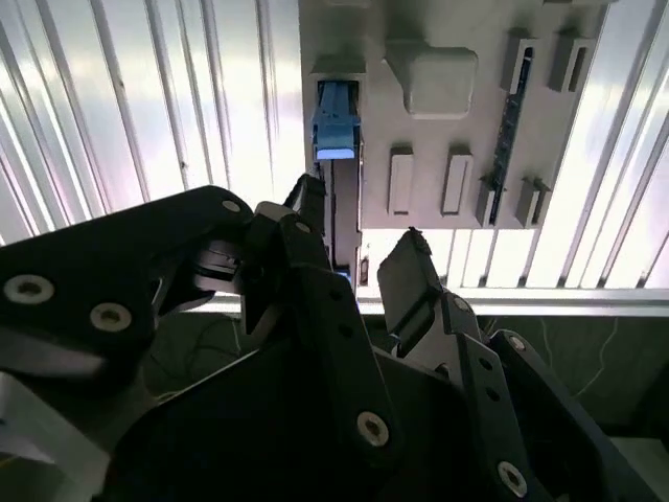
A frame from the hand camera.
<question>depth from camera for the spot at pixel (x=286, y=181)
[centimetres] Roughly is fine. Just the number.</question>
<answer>37</answer>
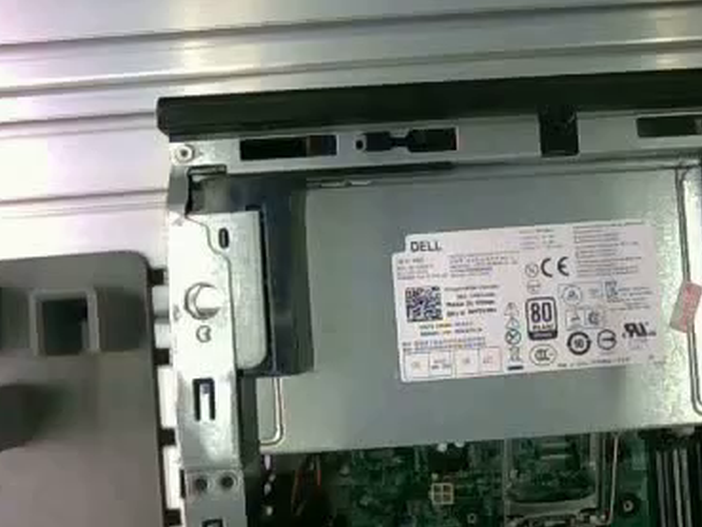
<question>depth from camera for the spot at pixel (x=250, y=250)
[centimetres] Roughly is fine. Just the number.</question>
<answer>21</answer>
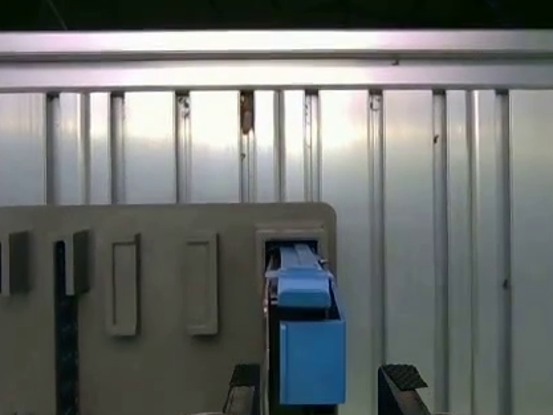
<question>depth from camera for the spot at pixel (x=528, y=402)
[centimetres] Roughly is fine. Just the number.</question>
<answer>33</answer>
